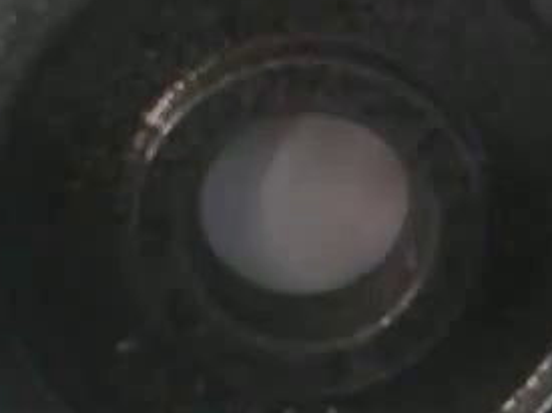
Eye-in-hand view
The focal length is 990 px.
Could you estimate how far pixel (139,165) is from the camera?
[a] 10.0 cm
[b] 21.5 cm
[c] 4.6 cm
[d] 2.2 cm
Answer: [a]
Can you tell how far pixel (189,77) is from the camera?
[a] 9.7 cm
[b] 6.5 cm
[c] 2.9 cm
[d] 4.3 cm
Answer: [a]
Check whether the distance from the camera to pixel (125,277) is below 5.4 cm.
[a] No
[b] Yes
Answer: [a]
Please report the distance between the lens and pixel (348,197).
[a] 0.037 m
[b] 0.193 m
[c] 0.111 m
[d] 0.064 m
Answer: [c]
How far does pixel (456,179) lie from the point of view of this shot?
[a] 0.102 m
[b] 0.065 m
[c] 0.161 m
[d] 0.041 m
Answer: [a]
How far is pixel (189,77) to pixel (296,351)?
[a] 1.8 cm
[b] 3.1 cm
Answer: [b]
